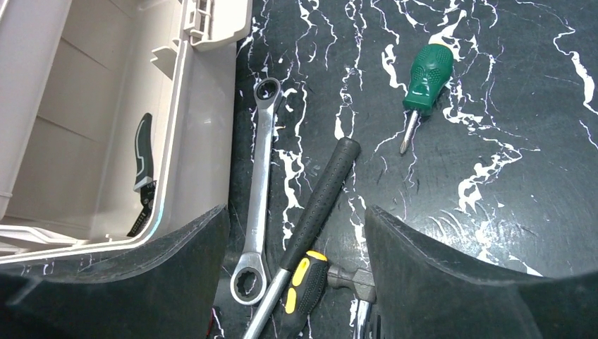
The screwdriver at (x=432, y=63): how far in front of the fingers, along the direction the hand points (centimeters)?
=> Approx. 15.1 centimeters.
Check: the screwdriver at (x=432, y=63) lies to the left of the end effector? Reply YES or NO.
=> NO
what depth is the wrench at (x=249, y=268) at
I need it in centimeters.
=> About 26.9 centimeters.
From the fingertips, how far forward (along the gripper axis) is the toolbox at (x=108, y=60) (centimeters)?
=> The toolbox is 30.6 centimeters ahead.
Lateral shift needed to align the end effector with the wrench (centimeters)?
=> For the wrench: 4.1 centimeters to the left.
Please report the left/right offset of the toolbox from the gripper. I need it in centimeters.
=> Roughly 25.5 centimeters to the left.
